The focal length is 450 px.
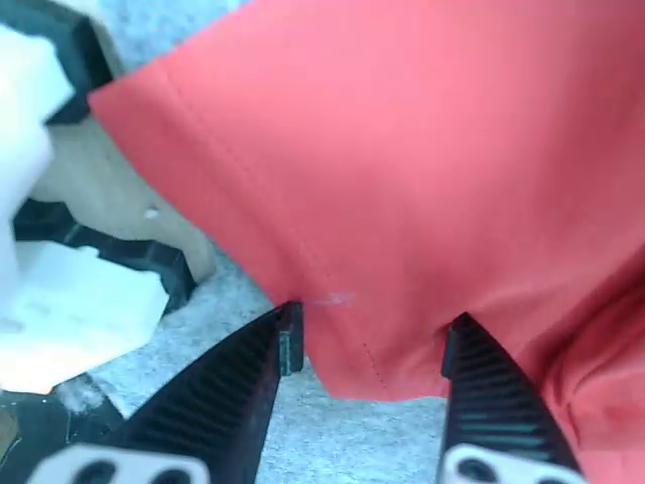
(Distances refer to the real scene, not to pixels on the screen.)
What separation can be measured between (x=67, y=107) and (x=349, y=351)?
0.093 metres

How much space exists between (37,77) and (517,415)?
105 mm

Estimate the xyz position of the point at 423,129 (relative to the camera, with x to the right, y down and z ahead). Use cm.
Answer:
(1.8, -2.2, 9.0)

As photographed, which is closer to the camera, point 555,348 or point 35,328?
point 35,328

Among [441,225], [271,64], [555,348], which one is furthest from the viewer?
[555,348]

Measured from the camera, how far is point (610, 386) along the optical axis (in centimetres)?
13.4

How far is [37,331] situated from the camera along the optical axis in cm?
10.7

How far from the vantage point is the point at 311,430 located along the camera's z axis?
6.63 inches

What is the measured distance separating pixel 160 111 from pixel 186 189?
0.019m

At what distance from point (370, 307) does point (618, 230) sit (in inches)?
2.39

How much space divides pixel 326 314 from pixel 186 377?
42 millimetres

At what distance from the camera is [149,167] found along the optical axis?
0.098 m

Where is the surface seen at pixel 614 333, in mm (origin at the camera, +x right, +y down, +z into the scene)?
(75, 24, 122)

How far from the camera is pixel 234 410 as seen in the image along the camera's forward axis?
0.294 feet

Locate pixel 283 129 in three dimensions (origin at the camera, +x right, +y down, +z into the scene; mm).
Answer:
(-10, -22, 89)

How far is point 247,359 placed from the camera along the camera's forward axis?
4.04 inches

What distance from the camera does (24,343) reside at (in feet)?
0.359

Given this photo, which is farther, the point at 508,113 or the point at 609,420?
the point at 609,420

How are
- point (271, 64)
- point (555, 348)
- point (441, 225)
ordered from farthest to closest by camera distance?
point (555, 348)
point (441, 225)
point (271, 64)

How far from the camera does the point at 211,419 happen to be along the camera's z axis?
0.285ft

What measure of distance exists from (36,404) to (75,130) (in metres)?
0.111

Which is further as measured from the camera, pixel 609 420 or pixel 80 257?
pixel 609 420

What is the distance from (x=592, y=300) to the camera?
120mm
